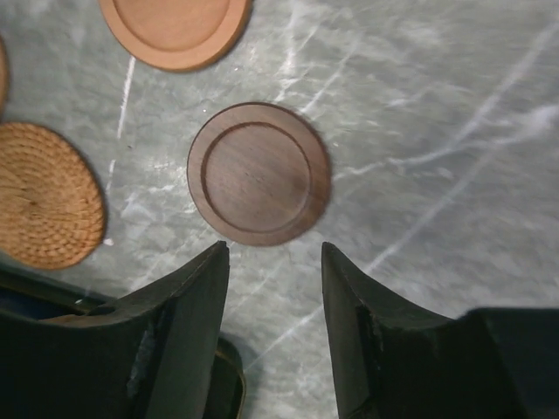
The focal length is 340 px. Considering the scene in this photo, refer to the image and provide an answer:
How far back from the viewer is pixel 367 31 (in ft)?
0.605

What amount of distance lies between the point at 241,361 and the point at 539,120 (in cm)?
24.8

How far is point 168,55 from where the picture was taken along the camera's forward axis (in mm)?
195

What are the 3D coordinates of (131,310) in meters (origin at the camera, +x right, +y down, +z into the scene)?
(-0.034, 0.023, 0.075)

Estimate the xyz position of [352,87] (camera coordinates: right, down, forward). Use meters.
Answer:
(0.037, -0.068, 0.194)

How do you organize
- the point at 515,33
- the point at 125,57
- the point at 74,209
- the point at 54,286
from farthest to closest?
the point at 54,286
the point at 74,209
the point at 125,57
the point at 515,33

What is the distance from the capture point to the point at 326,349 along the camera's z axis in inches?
9.67

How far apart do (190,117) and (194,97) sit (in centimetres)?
1.2

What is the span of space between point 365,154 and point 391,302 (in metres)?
0.134

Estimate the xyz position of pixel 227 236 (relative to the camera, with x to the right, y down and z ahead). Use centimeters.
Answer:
(-4.0, 1.9, 23.0)

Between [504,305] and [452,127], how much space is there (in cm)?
12.1

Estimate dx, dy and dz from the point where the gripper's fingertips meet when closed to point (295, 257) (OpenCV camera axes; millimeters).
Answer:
(11, 14, 79)

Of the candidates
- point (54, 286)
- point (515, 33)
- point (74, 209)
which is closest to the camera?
point (515, 33)

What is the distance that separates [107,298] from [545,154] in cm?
30.8

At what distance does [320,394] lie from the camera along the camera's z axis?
258 millimetres

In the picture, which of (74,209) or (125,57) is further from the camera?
(74,209)

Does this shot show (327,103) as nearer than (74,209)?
Yes

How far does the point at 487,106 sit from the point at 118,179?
9.13 inches

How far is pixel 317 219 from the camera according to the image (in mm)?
218

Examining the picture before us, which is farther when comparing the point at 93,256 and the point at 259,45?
the point at 93,256

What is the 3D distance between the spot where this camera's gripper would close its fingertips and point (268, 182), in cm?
7.0

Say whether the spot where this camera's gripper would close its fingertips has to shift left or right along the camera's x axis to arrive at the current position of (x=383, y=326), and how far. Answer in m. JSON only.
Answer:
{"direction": "right", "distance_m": 0.022}

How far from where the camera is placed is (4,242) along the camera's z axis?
0.254 metres

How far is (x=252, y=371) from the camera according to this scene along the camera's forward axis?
26.1 centimetres

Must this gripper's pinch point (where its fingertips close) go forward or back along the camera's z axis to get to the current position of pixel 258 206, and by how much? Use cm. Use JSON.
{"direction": "forward", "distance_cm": 6.7}

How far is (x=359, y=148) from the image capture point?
0.665 ft

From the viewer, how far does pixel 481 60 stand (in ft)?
0.592
